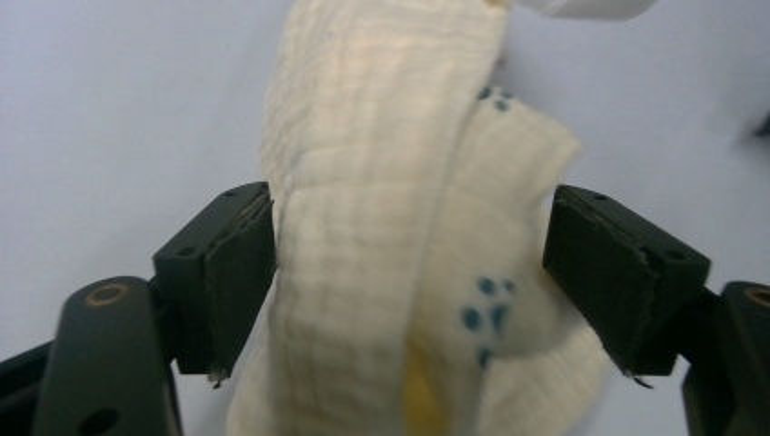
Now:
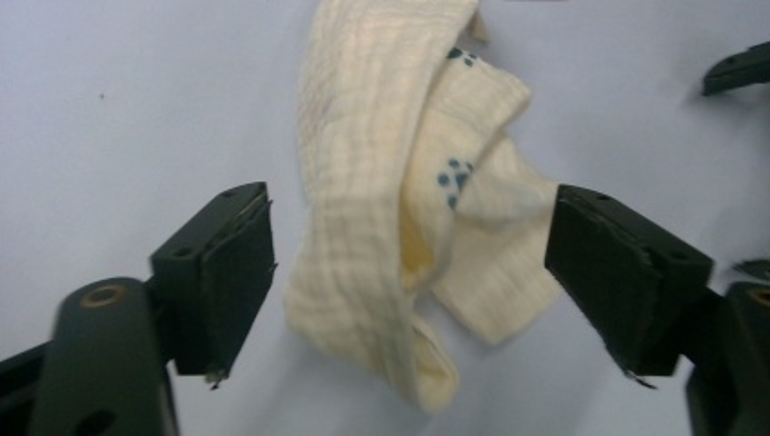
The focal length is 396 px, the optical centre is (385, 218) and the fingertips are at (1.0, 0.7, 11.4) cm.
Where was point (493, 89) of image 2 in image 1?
[534, 147]
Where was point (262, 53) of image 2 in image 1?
[220, 64]
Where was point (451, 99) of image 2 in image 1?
[476, 164]
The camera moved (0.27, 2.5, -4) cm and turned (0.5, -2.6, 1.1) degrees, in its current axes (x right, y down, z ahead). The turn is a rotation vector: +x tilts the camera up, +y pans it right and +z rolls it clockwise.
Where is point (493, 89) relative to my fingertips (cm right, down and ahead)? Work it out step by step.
Same point in image 1: (534, 147)
Lens distortion: small
Without the rotation = (534, 147) rotated by (-0.5, 2.6, -1.1) degrees = (553, 146)
Parallax in x = 553 - 493 = 60 px
Pixels from centre = 553 - 385 = 168 px
Depth = (focal length · move right - pixels from centre · move ahead) / parallax = (396 · 0.27 - 168 · (-4)) / 60 = (106.92 - (-672)) / 60 = 778.92 / 60 = 13.0 cm
Right of the camera = (x - centre x) · depth / focal length = (493 - 385) · 13.0 / 396 = 3.5 cm
Down from the camera = (y - centre y) · depth / focal length = (89 - 218) · 13.0 / 396 = -4.2 cm
From the fingertips = (right, down, depth) - fingertips = (3.5, -4.2, 13.0) - (1.0, 0.7, 11.4) = (2.5, -4.9, 1.6) cm
Is that point where the fingertips would close? no
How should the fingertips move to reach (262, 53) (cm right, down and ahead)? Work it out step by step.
Same point in image 1: (220, 64)
Lens distortion: small
Without the rotation = (220, 64) rotated by (-0.5, 2.6, -1.1) degrees = (238, 74)
Parallax in x = 238 - 262 = -24 px
Pixels from centre = 238 - 385 = -147 px
Depth = (focal length · move right - pixels from centre · move ahead) / parallax = (396 · 0.27 - (-147) · (-4)) / (-24) = (106.92 - 588) / (-24) = -481.08 / (-24) = 20.0 cm
Right of the camera = (x - centre x) · depth / focal length = (262 - 385) · 20.0 / 396 = -6.2 cm
Down from the camera = (y - centre y) · depth / focal length = (53 - 218) · 20.0 / 396 = -8.3 cm
From the fingertips = (right, down, depth) - fingertips = (-6.2, -8.3, 20.0) - (1.0, 0.7, 11.4) = (-7.2, -9.0, 8.6) cm
Is that point where the fingertips would close? no
